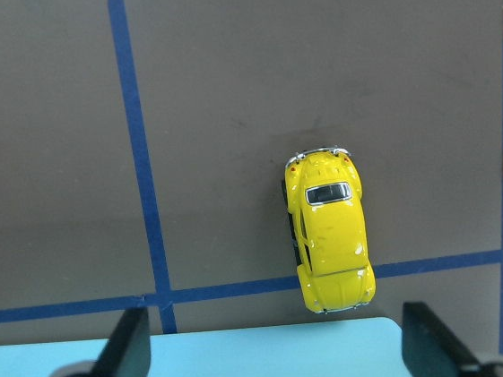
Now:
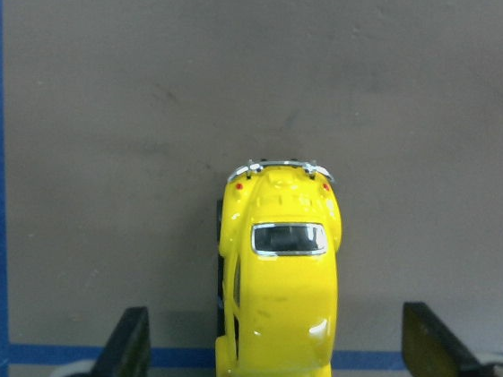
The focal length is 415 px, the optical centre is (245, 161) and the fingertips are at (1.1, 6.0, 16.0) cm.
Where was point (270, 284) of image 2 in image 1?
[322, 221]
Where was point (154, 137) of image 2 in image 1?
[236, 150]
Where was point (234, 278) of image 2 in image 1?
[300, 223]
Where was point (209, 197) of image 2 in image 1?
[275, 180]
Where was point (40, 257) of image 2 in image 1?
[182, 234]
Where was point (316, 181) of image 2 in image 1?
[340, 157]
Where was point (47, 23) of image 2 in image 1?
[164, 98]
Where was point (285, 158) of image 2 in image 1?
[318, 147]
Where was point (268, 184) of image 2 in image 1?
[310, 165]
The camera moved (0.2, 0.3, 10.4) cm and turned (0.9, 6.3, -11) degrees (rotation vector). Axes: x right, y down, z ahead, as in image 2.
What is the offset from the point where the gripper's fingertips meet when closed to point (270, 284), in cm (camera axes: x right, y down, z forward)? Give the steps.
In image 1: (322, 221)
Lens distortion: small
Corrected for the turn = (322, 221) rotated by (-0.9, -6.3, 11) degrees = (263, 236)
Shift in y = 236 - 284 = -48 px
Pixels from centre = 236 - 161 = 75 px
Depth = (focal length × move down - pixels from centre × move ahead) / shift = (415 × 0.3 - 75 × 10.4) / (-48) = (124.5 - 780) / (-48) = -655.5 / (-48) = 13.7 cm
Right of the camera = (x - centre x) × depth / focal length = (270 - 245) × 13.7 / 415 = 0.8 cm
Down from the camera = (y - centre y) × depth / focal length = (284 - 161) × 13.7 / 415 = 4.1 cm
From the fingertips = (right, down, depth) - fingertips = (0.8, 4.1, 13.7) - (1.1, 6.0, 16.0) = (-0.3, -1.9, -2.3) cm
Would the fingertips close on that exact spot? no
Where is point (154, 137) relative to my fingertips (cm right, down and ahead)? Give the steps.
In image 1: (236, 150)
Lens distortion: small
Corrected for the turn = (236, 150) rotated by (-0.9, -6.3, 11) degrees = (192, 151)
Shift in x = 192 - 154 = 38 px
Pixels from centre = 192 - 245 = -53 px
Depth = (focal length × move right - pixels from centre × move ahead) / shift = (415 × 0.2 - (-53) × 10.4) / 38 = (83 - (-551.2)) / 38 = 634.2 / 38 = 16.7 cm
Right of the camera = (x - centre x) × depth / focal length = (154 - 245) × 16.7 / 415 = -3.7 cm
Down from the camera = (y - centre y) × depth / focal length = (137 - 161) × 16.7 / 415 = -1.0 cm
From the fingertips = (right, down, depth) - fingertips = (-3.7, -1.0, 16.7) - (1.1, 6.0, 16.0) = (-4.8, -7.0, 0.7) cm
Would the fingertips close on that exact spot? no
